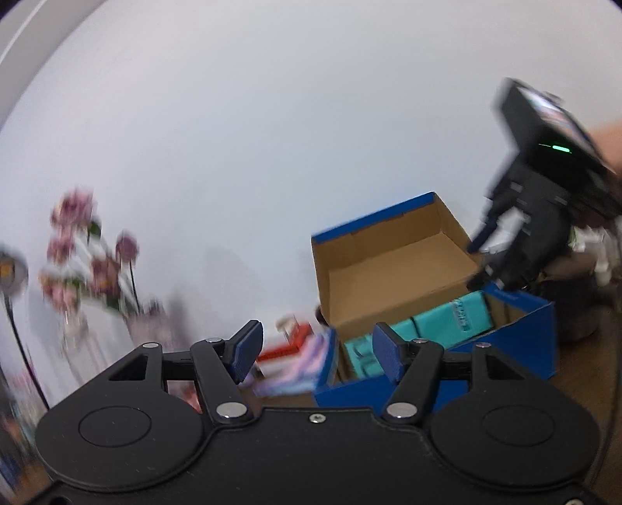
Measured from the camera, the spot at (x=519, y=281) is 8.2 in away.
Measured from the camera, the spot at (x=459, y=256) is 21.1 in away.
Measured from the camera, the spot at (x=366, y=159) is 26.0 in away.
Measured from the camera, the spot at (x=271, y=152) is 27.1 in away.
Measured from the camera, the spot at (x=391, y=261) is 24.9 in away.
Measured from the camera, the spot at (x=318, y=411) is 2.5 in away.
